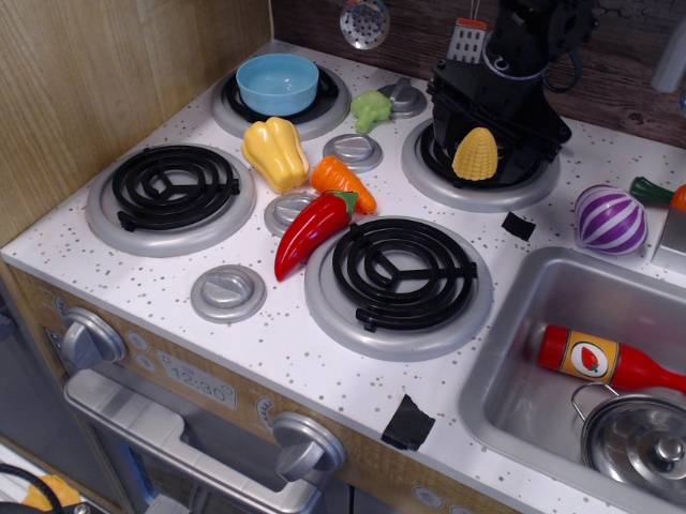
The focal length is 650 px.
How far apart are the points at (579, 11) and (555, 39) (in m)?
0.017
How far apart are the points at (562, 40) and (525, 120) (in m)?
0.076
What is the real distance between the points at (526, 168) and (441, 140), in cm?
7.0
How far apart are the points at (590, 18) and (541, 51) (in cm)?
2.9
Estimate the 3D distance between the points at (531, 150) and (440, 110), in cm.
6.8
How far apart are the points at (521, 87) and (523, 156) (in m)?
0.060
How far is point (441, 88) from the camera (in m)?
0.444
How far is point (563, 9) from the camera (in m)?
0.317
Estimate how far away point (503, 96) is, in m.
0.405
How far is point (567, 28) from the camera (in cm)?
35.7
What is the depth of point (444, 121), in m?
0.458
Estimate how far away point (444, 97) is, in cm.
44.2
